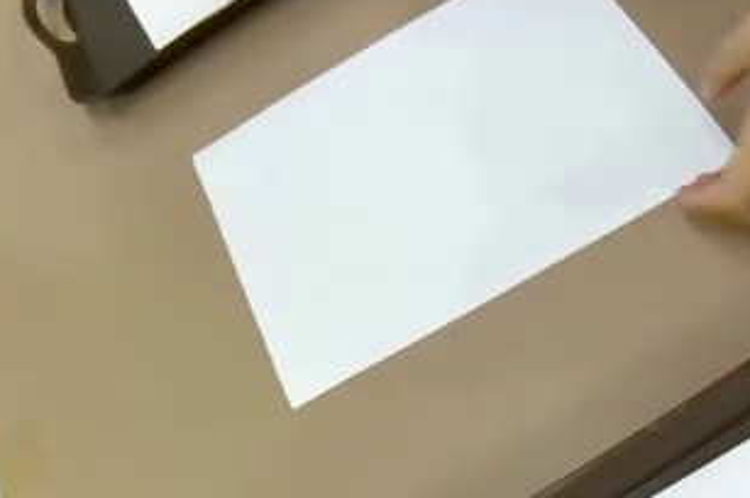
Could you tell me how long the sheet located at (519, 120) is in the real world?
My estimate is 0.295 meters.
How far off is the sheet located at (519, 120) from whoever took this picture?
Its depth is about 0.519 meters.
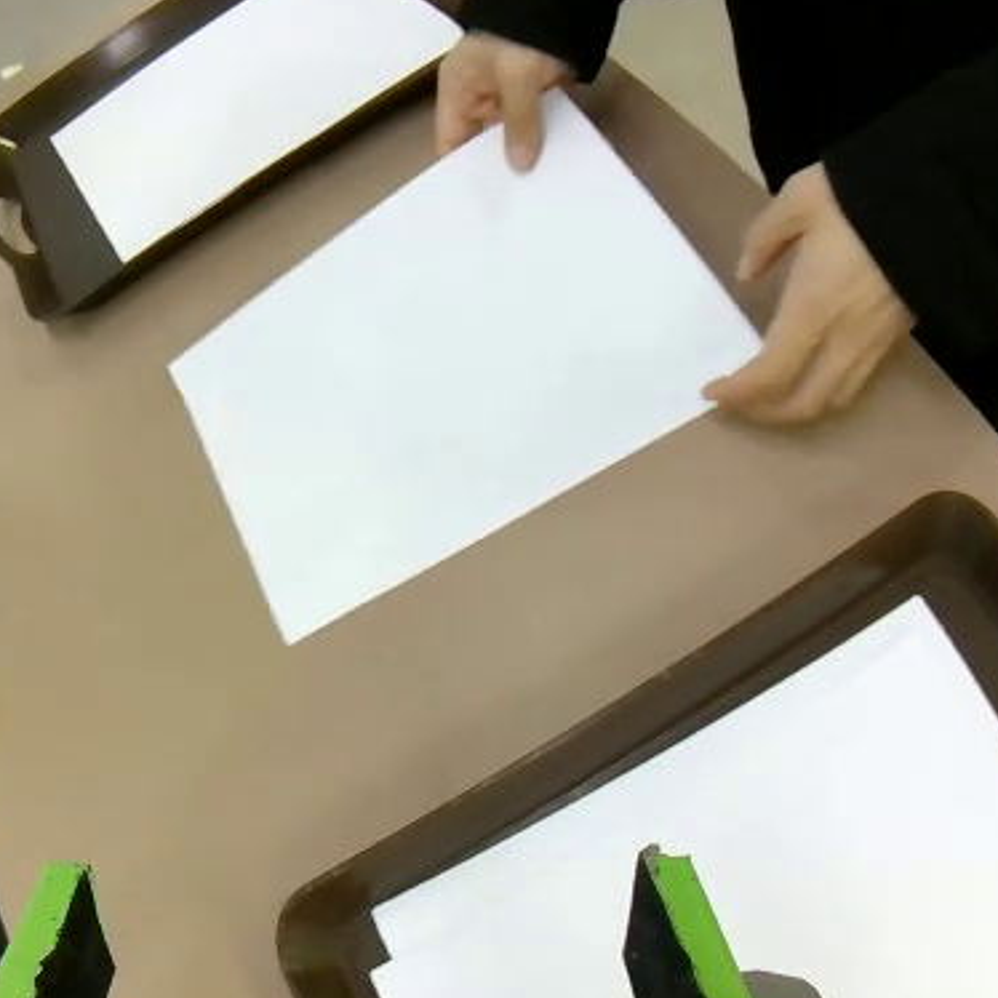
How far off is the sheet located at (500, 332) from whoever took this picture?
Its depth is about 0.524 meters.
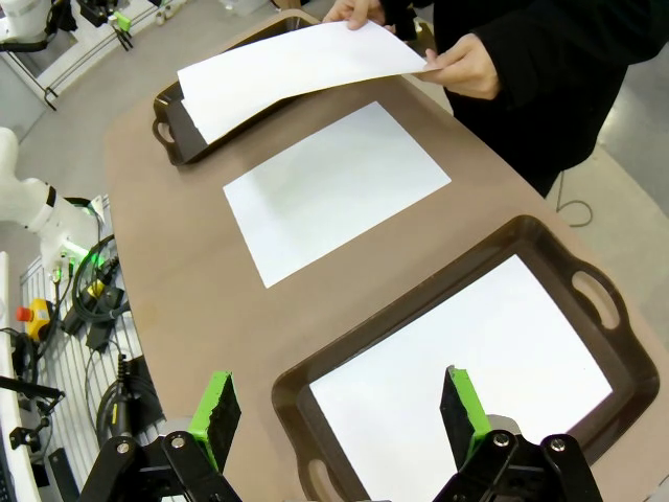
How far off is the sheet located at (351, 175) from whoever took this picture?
Its depth is about 0.545 meters.
